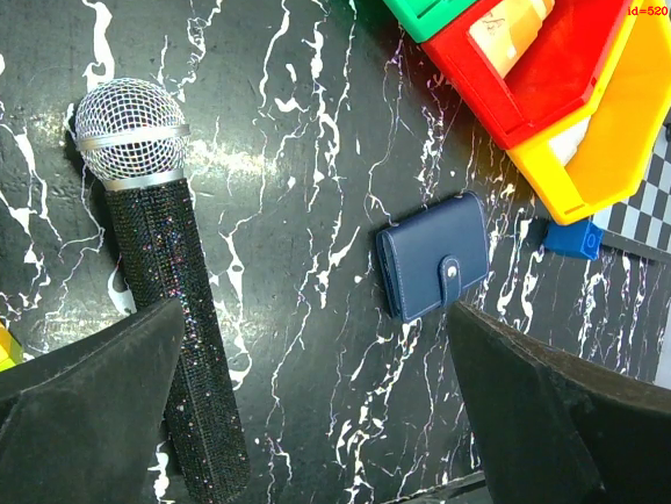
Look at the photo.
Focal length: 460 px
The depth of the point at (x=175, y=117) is 0.21 m.
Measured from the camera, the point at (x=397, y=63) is 0.33 m away.
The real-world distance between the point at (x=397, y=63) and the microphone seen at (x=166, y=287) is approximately 0.23 m.
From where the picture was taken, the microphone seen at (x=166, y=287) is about 0.22 m away.
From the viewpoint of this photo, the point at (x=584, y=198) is 0.43 m away.
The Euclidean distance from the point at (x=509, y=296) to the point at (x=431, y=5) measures 0.28 m.
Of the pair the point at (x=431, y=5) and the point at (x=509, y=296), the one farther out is the point at (x=509, y=296).
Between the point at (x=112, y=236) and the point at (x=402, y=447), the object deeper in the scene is the point at (x=402, y=447).
